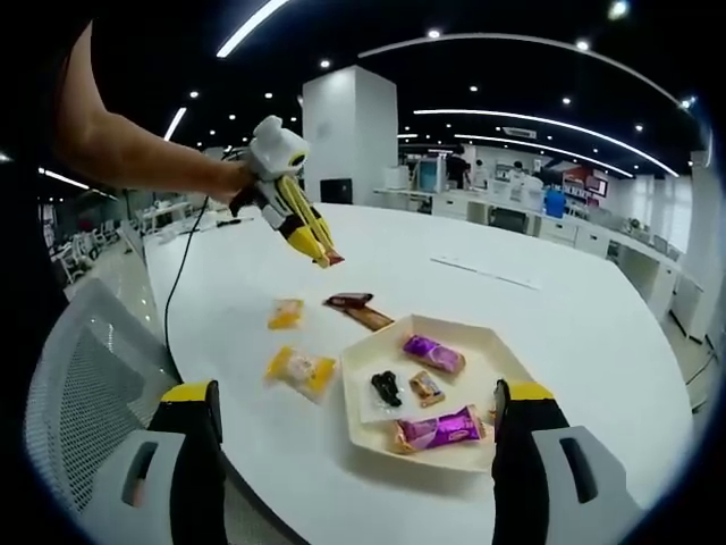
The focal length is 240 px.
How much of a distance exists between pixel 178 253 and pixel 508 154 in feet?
22.91

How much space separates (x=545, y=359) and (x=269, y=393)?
36.1cm

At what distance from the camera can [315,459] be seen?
162 millimetres

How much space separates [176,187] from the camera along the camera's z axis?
252 mm

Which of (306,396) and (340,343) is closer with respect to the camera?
(306,396)

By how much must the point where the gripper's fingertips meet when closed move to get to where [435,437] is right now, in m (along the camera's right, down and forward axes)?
(0.052, 0.079, 0.034)

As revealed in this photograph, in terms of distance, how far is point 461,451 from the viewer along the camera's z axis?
15.4 centimetres

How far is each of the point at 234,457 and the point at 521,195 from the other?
264.2cm

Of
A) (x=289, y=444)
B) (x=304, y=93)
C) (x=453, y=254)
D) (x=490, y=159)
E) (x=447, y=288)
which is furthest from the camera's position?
(x=490, y=159)

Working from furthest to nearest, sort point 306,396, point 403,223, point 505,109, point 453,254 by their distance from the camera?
point 505,109 → point 403,223 → point 453,254 → point 306,396

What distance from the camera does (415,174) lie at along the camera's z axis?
250.6cm

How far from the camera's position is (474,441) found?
0.16 metres

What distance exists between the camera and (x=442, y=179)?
231.5cm

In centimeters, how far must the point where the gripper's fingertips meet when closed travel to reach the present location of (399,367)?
14.8

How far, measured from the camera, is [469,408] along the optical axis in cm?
18.7

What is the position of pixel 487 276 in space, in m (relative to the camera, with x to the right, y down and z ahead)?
(0.296, -0.003, 0.503)

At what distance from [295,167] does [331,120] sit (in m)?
2.98

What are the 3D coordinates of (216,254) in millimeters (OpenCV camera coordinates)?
(-463, -73, 669)

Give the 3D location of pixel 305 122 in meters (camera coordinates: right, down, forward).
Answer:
(-0.782, -2.237, 2.859)

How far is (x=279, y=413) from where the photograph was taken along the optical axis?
0.673 ft

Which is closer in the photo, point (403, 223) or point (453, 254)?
point (453, 254)

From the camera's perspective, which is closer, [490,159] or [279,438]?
[279,438]

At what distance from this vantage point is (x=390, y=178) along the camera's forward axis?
2660 millimetres

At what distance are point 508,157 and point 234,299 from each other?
6.93m

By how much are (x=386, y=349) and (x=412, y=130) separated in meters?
6.46

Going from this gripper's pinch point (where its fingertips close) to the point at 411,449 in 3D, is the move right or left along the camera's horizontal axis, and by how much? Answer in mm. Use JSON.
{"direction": "right", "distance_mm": 31}

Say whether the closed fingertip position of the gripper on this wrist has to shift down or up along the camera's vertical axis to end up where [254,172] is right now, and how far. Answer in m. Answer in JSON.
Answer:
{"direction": "up", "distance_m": 0.198}
